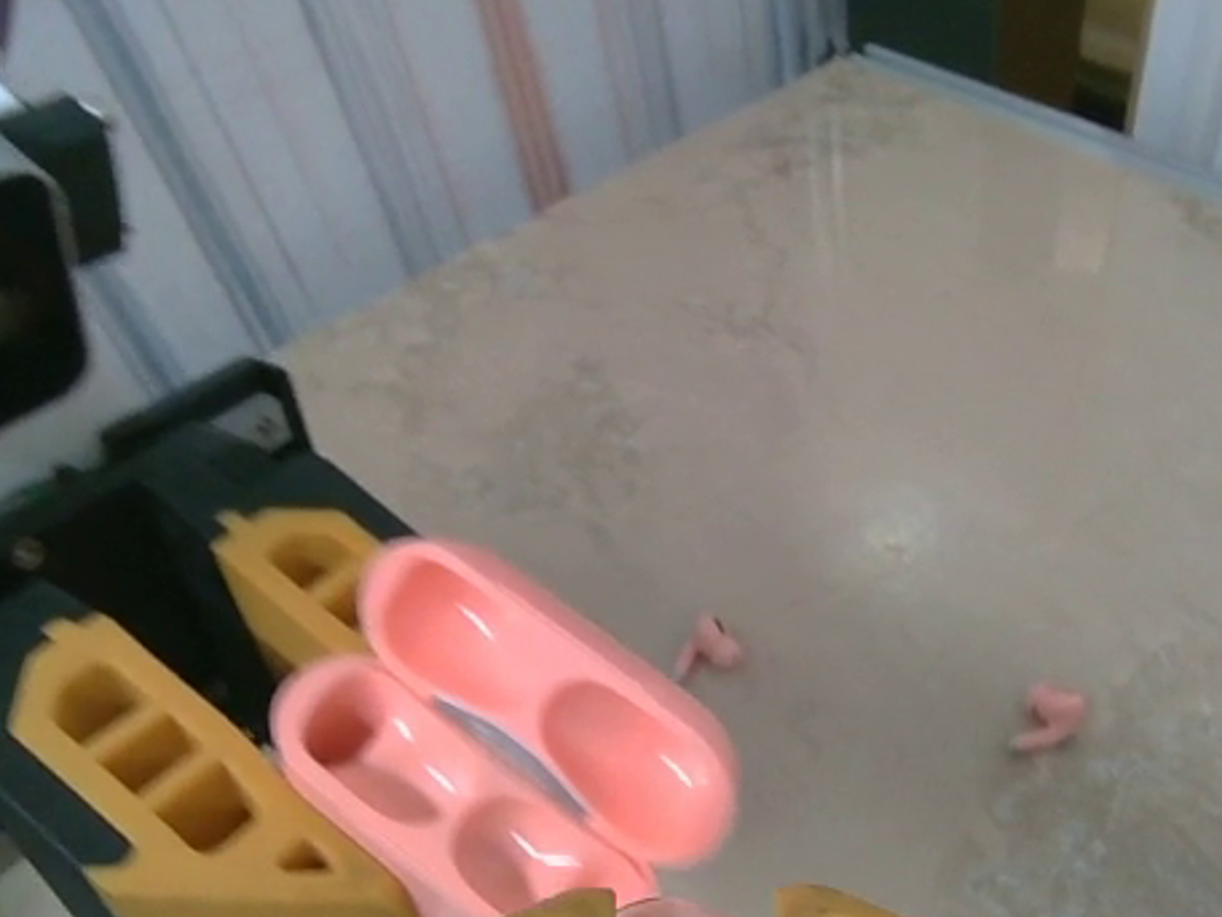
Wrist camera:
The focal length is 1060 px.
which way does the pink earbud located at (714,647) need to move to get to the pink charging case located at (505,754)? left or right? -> left
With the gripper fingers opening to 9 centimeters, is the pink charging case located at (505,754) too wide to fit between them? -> no
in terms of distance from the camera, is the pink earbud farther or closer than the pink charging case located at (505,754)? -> farther
